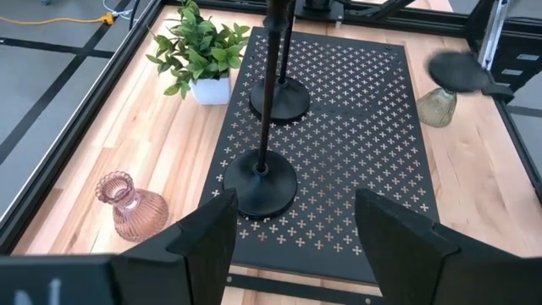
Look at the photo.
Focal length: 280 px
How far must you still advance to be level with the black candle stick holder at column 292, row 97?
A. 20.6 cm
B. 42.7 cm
A.
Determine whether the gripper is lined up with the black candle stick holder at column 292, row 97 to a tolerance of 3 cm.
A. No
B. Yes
B.
